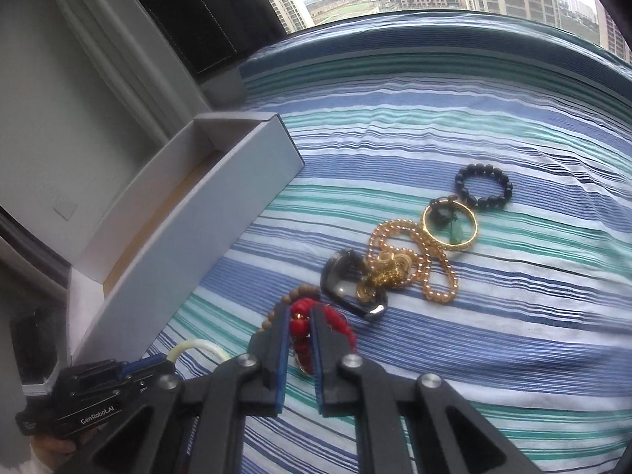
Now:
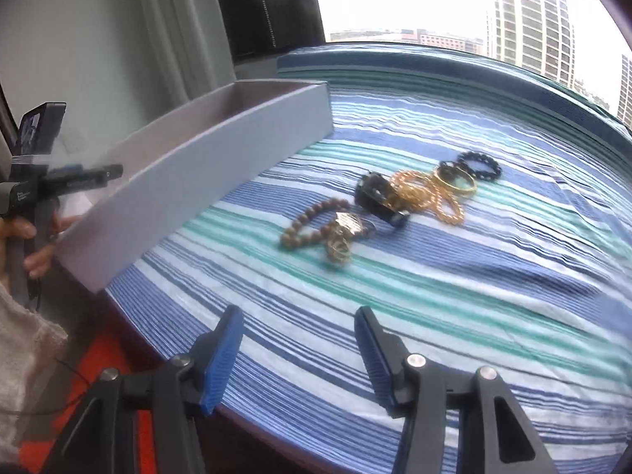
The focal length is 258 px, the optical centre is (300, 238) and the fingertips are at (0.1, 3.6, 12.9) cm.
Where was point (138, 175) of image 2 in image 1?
[123, 279]
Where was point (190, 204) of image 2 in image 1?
[174, 294]
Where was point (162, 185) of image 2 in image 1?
[145, 282]
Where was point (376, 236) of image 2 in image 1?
[347, 333]
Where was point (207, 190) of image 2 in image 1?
[186, 275]
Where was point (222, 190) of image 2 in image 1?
[199, 271]
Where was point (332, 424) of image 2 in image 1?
out of view
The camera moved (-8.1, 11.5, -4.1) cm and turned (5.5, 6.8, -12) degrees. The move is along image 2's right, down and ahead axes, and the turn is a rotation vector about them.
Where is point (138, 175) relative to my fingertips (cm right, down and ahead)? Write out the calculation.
Match in image 1: (123, 279)
Lens distortion: too large to triangulate
Depth by eye ≈ 25.8 cm
Right of the camera ≈ -19.4 cm
Down from the camera ≈ -7.6 cm
From the fingertips = (right, down, depth) - fingertips = (-19.4, -7.6, 25.8) - (0.1, 3.6, 12.9) = (-19.5, -11.2, 12.9) cm
Between the fingers? no
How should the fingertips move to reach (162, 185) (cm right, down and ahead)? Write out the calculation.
Match in image 1: (145, 282)
Lens distortion: too large to triangulate
Depth by eye ≈ 28.7 cm
Right of the camera ≈ -17.5 cm
Down from the camera ≈ -6.6 cm
From the fingertips = (right, down, depth) - fingertips = (-17.5, -6.6, 28.7) - (0.1, 3.6, 12.9) = (-17.6, -10.2, 15.8) cm
Between the fingers? no
